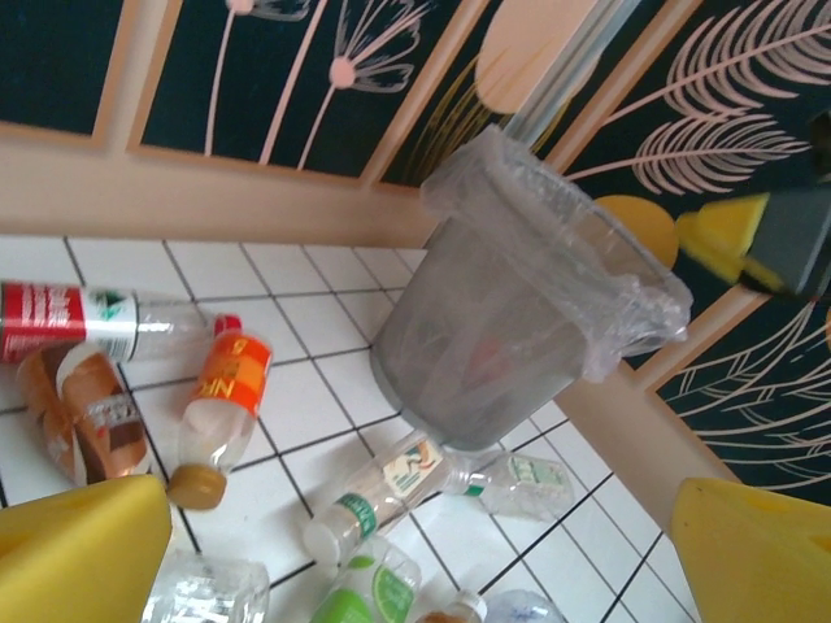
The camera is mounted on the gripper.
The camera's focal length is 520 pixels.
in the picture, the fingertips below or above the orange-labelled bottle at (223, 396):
below
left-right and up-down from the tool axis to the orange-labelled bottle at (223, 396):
left 15.8 cm and down 17.5 cm
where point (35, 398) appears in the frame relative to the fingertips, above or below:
above
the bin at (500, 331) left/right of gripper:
right
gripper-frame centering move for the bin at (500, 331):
right 8.4 cm and down 17.2 cm
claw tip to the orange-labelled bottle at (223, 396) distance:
36.3 cm
